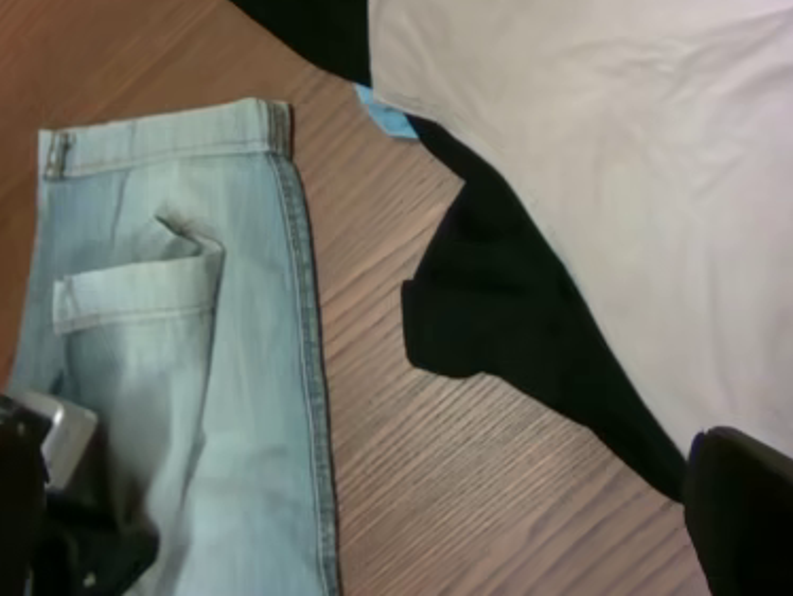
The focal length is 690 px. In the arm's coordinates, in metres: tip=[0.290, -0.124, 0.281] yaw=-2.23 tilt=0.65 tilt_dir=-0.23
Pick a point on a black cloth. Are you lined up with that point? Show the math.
Black cloth: at (499, 321)
Going straight down, the gripper lands at: (525, 360)
Gap right in the picture: about -0.012 m
Gap up in the picture: about 0.020 m
Picture right, in the arm's axes = (cos(yaw), sin(yaw)) = (cos(-2.23), sin(-2.23)) = (-0.612, -0.790)
Picture up, in the arm's axes = (-sin(yaw), cos(yaw)) = (0.790, -0.612)
Move = gap right * picture right + gap up * picture up = -0.012 * (-0.612, -0.790) + 0.020 * (0.790, -0.612) = (0.023, -0.003) m
New position = tip + move = (0.290, -0.124) + (0.023, -0.003) = (0.313, -0.127) m
Length of the move = sqrt(0.023^2 + (-0.003)^2) = 0.023 m
Lined up (within 0.02 m)? 0.023 >= 0.02, so no
